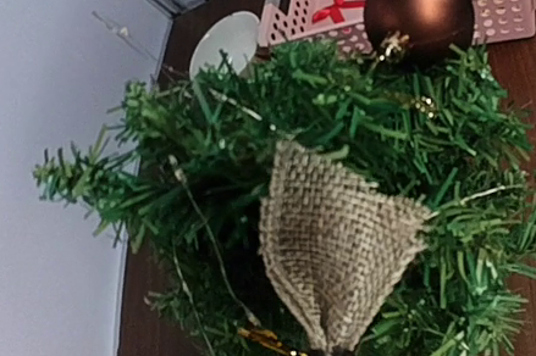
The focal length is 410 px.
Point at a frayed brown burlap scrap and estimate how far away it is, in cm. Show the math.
Location: (338, 242)
Edge pixels: (260, 222), (392, 289)
Size in the image = sqrt((392 - 260)**2 + (289 - 222)**2) = 148 px
Real size ~ 3.5 cm
Depth = focal length * real size / size in the image = 410 * 3.5 / 148 = 9.7 cm
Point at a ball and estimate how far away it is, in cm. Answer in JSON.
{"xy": [418, 0], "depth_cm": 15.0}
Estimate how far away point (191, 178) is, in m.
0.112
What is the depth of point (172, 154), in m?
0.112
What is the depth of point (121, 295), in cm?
52.4
